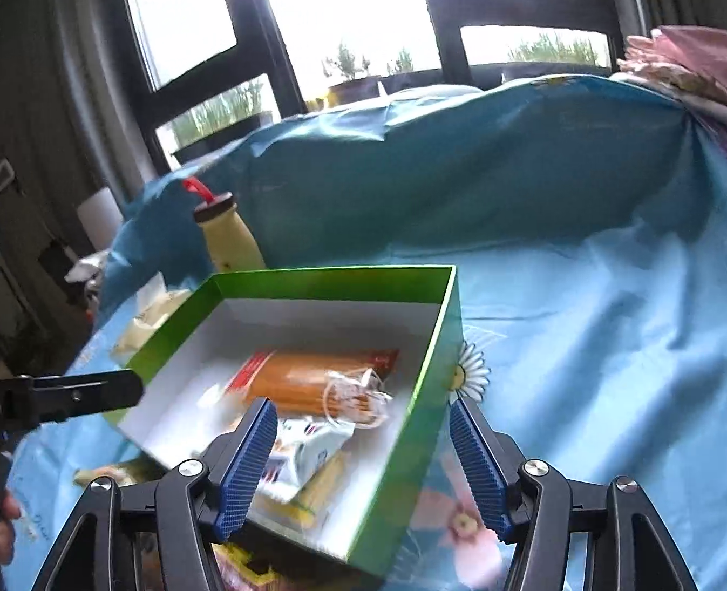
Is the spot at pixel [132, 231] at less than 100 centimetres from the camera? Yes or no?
yes
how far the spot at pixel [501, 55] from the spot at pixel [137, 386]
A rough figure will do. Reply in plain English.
The segment joining the spot at pixel [501, 55] and the spot at pixel [137, 386] has a length of 131 centimetres.
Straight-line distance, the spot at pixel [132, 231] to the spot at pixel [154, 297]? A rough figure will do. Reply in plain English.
From the spot at pixel [132, 231] to the spot at pixel [154, 297] it is 41 centimetres.
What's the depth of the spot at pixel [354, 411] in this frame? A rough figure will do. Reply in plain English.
The spot at pixel [354, 411] appears at a camera distance of 22 centimetres.
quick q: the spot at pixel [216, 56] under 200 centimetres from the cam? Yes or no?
yes
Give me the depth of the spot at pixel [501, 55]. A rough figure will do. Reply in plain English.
Along the camera's viewing axis, the spot at pixel [501, 55] is 87 centimetres out.
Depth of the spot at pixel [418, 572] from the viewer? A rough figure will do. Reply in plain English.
In this image, the depth of the spot at pixel [418, 572] is roughly 13 centimetres.
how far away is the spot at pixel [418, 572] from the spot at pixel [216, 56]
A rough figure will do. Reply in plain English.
From the spot at pixel [216, 56] to the spot at pixel [418, 572] it is 141 centimetres.
